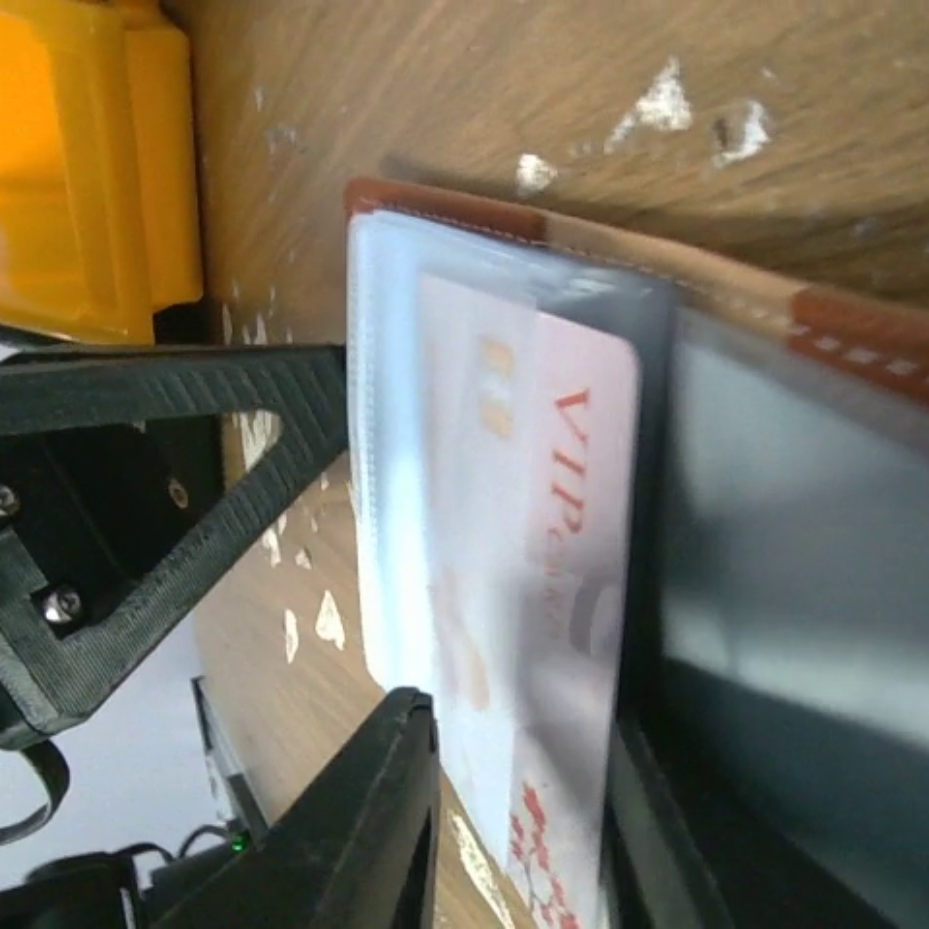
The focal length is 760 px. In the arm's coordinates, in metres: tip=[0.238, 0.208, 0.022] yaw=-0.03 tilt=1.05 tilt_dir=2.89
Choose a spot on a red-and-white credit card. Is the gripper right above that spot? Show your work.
Red-and-white credit card: at (542, 562)
Spot straight below the gripper: (530, 724)
Offset right in the picture ≈ 0.003 m
Offset up in the picture ≈ 0.024 m
Picture right, in the arm's axes = (cos(yaw), sin(yaw)) = (cos(-0.03), sin(-0.03)) = (1.000, -0.030)
Picture up, in the arm's axes = (-sin(yaw), cos(yaw)) = (0.030, 1.000)
Move = offset right × picture right + offset up × picture up = 0.003 × (1.000, -0.030) + 0.024 × (0.030, 1.000) = (0.004, 0.024) m
Target = tip + move = (0.238, 0.208) + (0.004, 0.024) = (0.242, 0.232) m
Length of the move = √(0.004² + 0.024²) = 0.024 m
Lined up (within 0.02 m)? 0.024 ≥ 0.02, so no
